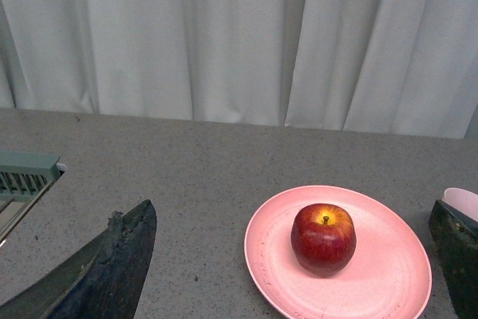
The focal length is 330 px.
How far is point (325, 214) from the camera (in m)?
0.387
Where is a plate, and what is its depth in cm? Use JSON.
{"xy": [377, 296], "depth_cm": 37.7}
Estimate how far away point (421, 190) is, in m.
0.558
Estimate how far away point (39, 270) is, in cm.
39.0
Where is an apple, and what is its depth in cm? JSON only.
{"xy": [322, 232], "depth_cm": 36.2}
